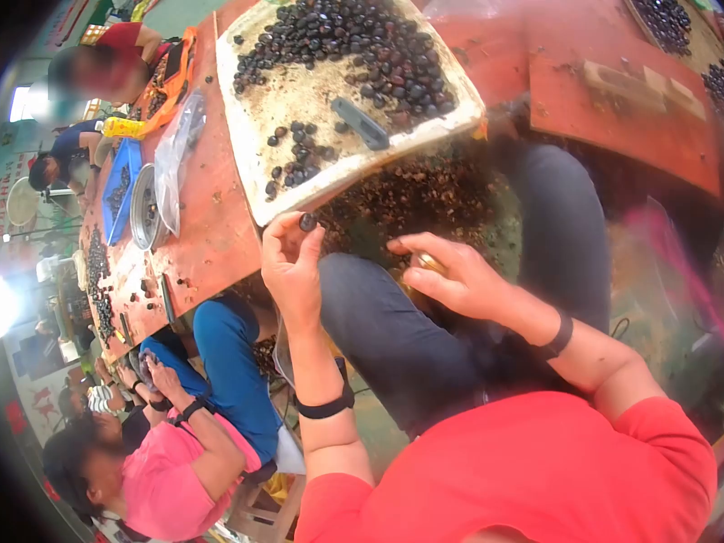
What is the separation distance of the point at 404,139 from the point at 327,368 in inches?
13.67

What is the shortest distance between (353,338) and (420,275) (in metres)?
0.204

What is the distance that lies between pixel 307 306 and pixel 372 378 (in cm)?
20.2

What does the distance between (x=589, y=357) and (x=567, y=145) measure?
26.79 inches

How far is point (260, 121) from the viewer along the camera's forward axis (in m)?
0.488

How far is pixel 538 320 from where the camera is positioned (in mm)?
257

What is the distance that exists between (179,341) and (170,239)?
58.4 cm

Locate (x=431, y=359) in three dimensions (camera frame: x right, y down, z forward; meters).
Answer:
(0.105, 0.135, 0.403)

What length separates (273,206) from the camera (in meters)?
0.477

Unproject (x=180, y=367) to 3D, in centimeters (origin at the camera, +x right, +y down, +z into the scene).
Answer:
(-59.9, 30.5, 72.7)

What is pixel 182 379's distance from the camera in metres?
0.644

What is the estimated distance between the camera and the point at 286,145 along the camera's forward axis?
1.566ft

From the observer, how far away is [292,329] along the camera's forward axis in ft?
1.064

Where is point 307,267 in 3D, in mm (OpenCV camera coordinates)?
(-60, -5, 305)

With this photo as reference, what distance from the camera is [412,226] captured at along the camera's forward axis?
78.8 centimetres

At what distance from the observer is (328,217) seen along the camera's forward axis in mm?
881

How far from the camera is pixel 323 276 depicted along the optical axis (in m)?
0.444

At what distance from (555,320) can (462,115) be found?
0.314 m
